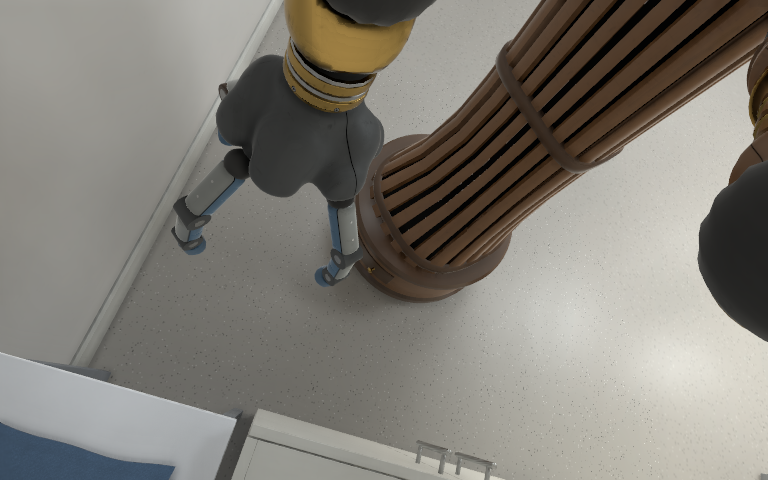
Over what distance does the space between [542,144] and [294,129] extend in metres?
0.861

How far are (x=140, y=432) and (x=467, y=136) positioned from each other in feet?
3.360

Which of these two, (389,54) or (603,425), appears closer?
(389,54)

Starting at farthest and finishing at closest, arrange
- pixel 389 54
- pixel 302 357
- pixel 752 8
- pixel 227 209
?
pixel 227 209 > pixel 302 357 > pixel 752 8 > pixel 389 54

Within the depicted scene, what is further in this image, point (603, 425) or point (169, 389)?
point (603, 425)

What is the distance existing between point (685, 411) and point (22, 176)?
236.8 centimetres

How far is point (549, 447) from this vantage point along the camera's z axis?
1.605 metres

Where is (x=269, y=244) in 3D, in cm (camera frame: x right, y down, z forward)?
(-42.8, 1.7, 158.2)

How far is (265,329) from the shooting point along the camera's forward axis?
1.480 meters

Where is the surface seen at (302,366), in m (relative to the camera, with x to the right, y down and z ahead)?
(-0.283, 0.439, 1.471)

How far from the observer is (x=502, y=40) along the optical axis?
7.469ft

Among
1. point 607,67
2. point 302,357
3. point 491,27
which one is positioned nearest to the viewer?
point 607,67

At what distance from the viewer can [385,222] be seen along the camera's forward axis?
1.409 meters

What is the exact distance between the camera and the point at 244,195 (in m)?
1.620

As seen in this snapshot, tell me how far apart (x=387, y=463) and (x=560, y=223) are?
157.4cm

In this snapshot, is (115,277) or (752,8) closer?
(752,8)

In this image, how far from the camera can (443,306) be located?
66.22 inches

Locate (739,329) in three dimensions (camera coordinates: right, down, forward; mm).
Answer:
(1713, 431, 2041)

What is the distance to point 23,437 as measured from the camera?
624mm

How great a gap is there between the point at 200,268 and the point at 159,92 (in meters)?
0.601

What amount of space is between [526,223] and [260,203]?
116.0 centimetres

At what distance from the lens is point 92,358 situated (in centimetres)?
131.9

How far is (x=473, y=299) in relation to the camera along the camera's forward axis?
5.664 feet
